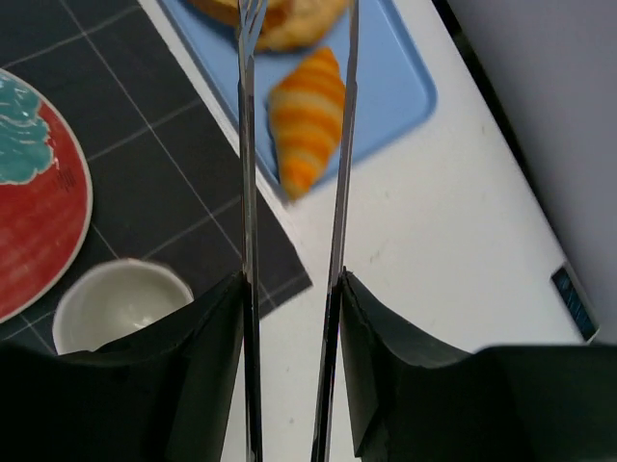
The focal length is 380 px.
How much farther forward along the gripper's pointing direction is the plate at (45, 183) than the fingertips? 14.4 centimeters.
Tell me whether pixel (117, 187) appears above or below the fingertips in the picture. Above.
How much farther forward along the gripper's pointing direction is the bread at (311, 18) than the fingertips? 29.6 centimeters.
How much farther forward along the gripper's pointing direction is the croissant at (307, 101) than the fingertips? 22.3 centimeters.
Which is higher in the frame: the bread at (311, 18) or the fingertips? The bread at (311, 18).
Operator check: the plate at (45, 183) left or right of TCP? Left.
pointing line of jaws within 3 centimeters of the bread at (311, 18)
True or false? True.
